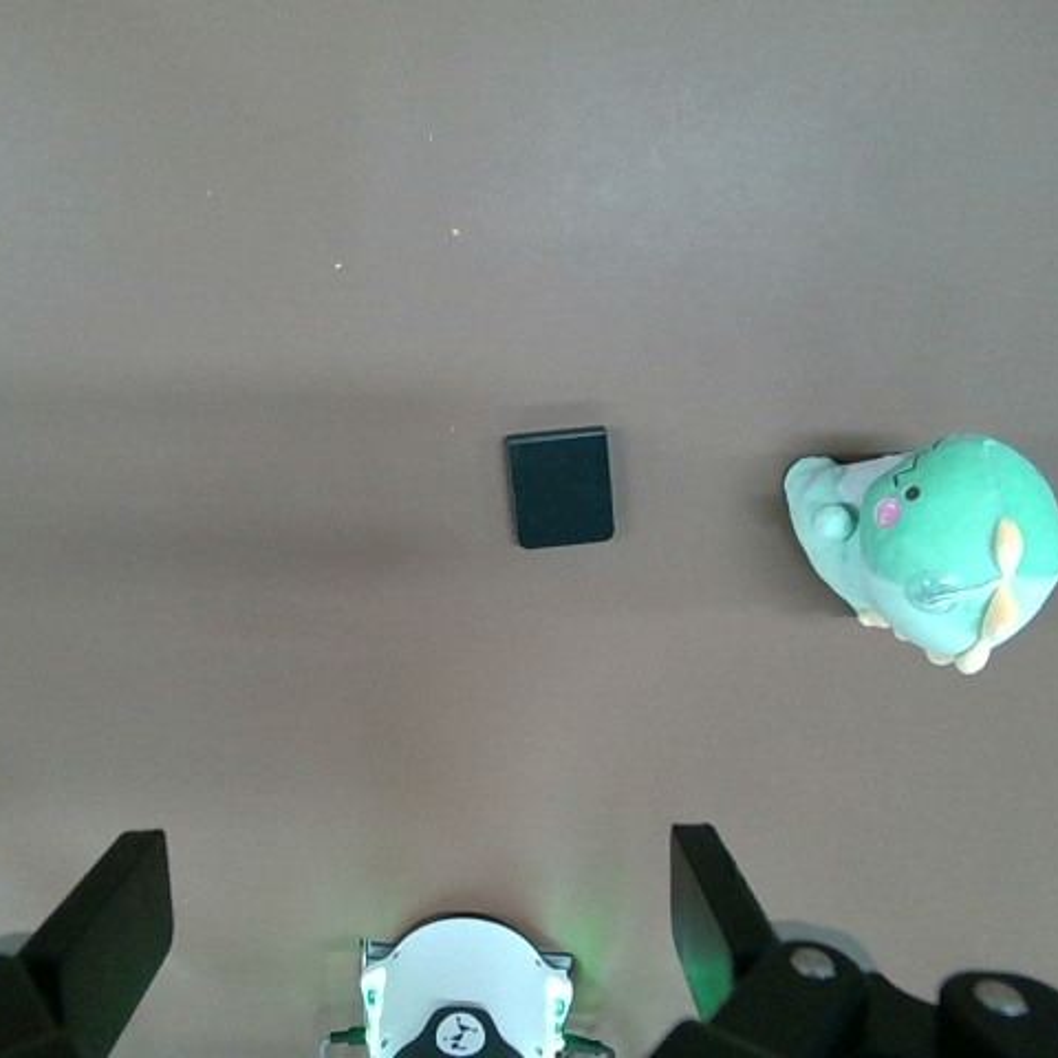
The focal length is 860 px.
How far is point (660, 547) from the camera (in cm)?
63.6
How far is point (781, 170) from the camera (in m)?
0.555
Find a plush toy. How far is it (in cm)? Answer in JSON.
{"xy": [940, 541], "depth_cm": 45.1}
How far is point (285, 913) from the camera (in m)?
0.751
